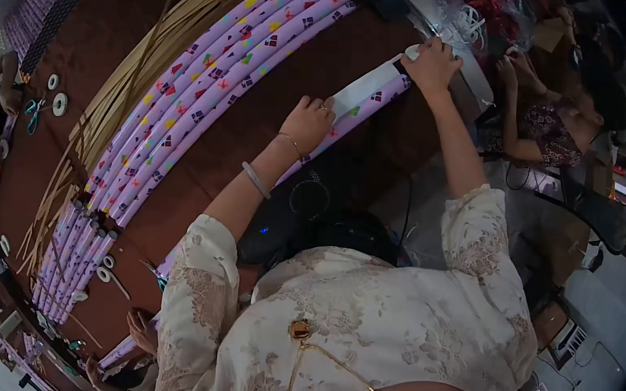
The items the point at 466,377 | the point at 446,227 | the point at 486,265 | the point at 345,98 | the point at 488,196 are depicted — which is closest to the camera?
the point at 466,377

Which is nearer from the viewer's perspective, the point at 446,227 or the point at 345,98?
the point at 446,227

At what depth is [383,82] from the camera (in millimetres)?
450

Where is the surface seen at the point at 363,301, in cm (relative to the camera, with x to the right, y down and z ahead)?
(5.3, 10.4, 23.0)

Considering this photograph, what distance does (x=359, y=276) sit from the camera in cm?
26.1

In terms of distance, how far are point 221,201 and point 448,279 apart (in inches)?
11.63

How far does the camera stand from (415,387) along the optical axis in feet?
0.449

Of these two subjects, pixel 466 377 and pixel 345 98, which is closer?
pixel 466 377

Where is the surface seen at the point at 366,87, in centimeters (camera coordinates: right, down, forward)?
(11.1, -21.2, 45.5)

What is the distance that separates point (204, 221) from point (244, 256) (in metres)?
0.208

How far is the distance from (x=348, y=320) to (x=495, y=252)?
0.191 m

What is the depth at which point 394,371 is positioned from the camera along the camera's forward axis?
15.4 centimetres

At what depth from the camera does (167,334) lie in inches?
8.00

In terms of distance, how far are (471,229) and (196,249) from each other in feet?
1.136

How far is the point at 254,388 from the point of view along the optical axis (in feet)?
0.529

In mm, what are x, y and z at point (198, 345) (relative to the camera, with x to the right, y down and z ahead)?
(-115, 156, 205)

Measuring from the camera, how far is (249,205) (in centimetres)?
33.9

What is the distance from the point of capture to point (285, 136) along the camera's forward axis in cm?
38.6

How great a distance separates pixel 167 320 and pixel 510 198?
222.5 cm

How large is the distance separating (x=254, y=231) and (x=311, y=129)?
224 millimetres

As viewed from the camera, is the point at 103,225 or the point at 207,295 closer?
the point at 207,295

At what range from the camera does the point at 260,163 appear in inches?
14.09

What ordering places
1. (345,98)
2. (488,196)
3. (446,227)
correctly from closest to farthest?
(488,196)
(446,227)
(345,98)
